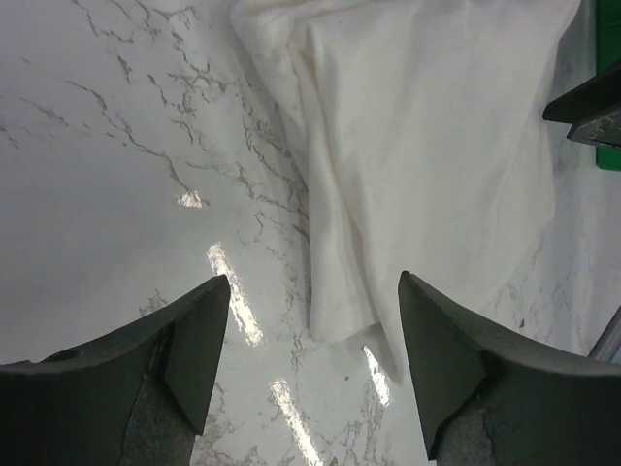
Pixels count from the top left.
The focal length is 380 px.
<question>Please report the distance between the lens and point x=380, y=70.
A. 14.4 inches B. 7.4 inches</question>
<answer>B</answer>
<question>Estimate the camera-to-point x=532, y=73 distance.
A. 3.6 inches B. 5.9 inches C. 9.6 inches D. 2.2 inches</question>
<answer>C</answer>
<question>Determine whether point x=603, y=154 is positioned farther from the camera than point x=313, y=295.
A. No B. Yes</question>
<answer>B</answer>
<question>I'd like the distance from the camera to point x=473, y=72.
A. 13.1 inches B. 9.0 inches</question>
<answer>B</answer>
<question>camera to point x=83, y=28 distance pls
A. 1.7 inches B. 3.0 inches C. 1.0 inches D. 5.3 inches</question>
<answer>D</answer>
